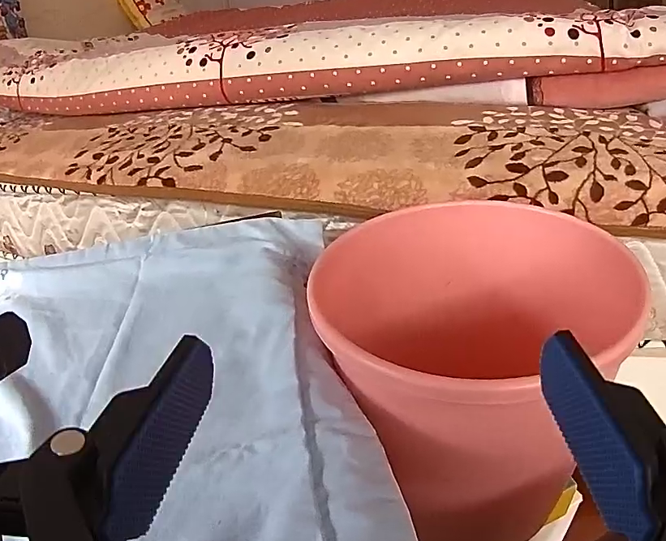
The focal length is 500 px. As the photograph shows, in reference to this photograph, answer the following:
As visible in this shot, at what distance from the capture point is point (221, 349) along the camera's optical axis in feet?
1.090

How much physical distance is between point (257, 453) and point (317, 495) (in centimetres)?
4.4

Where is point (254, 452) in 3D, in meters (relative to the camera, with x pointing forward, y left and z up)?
(0.249, 0.042, -0.096)

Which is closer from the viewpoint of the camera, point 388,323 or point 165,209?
point 388,323

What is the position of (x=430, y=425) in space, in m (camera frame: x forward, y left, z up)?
(0.257, -0.051, -0.084)

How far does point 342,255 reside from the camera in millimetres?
369

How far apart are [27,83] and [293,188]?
2.859 ft

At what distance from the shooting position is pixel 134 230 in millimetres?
722

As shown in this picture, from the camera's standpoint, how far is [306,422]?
25.4cm

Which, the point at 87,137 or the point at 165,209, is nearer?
the point at 165,209

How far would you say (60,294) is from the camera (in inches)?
15.74

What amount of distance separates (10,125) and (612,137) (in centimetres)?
130.1

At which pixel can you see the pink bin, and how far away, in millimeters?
(478, 299), 433 millimeters

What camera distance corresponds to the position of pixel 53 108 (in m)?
0.978

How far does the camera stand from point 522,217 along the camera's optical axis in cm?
39.2

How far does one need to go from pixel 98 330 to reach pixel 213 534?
20.9 centimetres

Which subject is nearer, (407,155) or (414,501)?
(414,501)

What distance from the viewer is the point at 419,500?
310 mm
